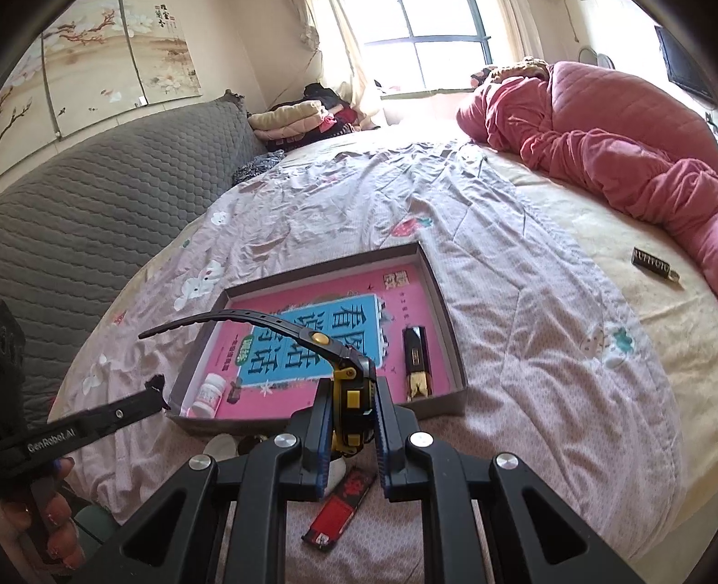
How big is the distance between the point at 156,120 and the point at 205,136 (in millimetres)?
326

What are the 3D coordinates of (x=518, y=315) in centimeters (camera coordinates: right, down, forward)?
(17.6, 2.3, 27.3)

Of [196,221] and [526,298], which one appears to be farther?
[196,221]

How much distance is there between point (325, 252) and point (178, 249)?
1.723ft

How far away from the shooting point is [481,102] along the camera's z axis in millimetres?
775

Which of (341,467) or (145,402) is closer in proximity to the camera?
(145,402)

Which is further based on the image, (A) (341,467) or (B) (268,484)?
(A) (341,467)

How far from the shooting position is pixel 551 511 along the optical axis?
0.132ft

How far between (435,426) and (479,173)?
59.7 centimetres

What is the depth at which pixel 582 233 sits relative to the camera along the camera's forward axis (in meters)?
0.361

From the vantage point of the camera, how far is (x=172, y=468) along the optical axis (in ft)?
0.664

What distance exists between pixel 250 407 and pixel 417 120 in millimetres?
2936

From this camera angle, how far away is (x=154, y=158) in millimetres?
836

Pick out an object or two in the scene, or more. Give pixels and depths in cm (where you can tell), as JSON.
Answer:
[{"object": "white pill bottle", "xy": [210, 394], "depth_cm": 25.1}, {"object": "black-and-gold lighter", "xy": [416, 362], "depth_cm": 22.6}, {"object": "pink quilt", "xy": [608, 122]}, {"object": "shallow grey box", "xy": [436, 297], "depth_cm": 29.3}, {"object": "dark keychain tag", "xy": [651, 265]}, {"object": "yellow-and-black watch", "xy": [352, 399], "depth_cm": 10.1}]

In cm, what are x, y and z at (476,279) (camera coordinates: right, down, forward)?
(14.7, -1.8, 33.1)

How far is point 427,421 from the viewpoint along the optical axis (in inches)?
8.08

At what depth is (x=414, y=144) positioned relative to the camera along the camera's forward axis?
0.906m

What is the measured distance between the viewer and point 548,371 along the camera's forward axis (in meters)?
0.213
